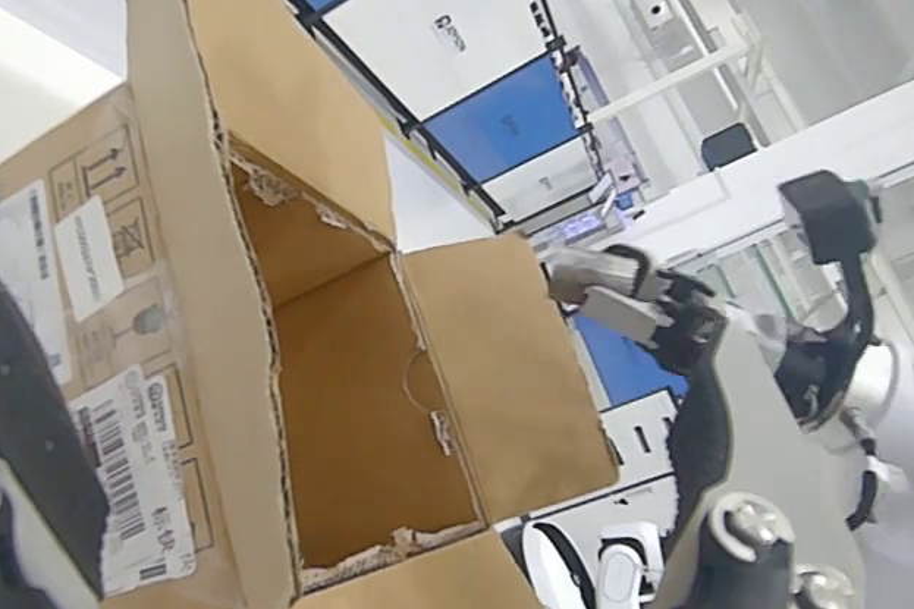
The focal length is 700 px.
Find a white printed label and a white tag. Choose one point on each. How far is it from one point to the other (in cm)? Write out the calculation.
White printed label: pixel (132, 436), depth: about 26.0 cm
White tag: pixel (93, 269), depth: about 27.7 cm
Gap across the image: about 6.7 cm
Depth gap = 27.7 - 26.0 = 1.7 cm
Total distance = sqrt(gap across the image^2 + depth gap^2) = sqrt(6.7^2 + 1.7^2) = 6.9 cm
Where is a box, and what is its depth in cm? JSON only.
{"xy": [301, 408], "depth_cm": 58.4}
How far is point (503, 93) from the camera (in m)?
4.253
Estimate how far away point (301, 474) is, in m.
0.567
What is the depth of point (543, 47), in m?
3.965
